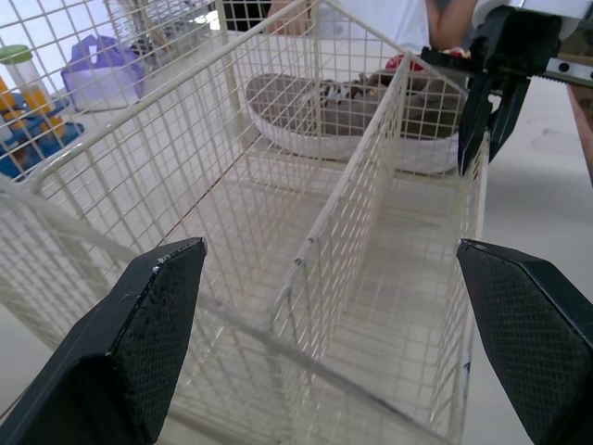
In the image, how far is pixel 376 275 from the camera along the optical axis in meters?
0.306

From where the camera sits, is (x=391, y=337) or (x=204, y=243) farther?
(x=391, y=337)

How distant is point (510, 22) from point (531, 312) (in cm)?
24.1

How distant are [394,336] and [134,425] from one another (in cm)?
23.0

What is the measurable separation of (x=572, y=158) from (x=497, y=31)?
0.276 m

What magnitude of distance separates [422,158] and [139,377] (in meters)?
0.371

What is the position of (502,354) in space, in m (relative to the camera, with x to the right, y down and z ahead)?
(0.044, 0.028, 0.077)

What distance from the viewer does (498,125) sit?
250 millimetres

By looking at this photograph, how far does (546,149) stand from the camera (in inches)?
17.47

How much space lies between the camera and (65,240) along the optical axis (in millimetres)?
120

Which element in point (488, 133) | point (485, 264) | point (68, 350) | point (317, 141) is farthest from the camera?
point (317, 141)

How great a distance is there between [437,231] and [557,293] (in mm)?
288

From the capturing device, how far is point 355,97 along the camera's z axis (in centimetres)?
37.5

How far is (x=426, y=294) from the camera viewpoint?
29.1 cm

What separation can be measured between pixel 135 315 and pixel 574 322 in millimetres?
72

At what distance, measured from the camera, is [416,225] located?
346 mm

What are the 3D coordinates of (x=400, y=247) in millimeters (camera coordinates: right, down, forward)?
(93, 23, 327)

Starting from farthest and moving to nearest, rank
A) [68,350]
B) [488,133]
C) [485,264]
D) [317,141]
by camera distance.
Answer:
[317,141], [488,133], [485,264], [68,350]

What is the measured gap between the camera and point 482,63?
0.261 metres

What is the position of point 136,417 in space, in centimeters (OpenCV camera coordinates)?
(-2.7, 3.3, 6.2)

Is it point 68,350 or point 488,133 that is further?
point 488,133

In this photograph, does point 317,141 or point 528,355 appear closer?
point 528,355

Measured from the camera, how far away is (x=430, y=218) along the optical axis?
35.2 centimetres
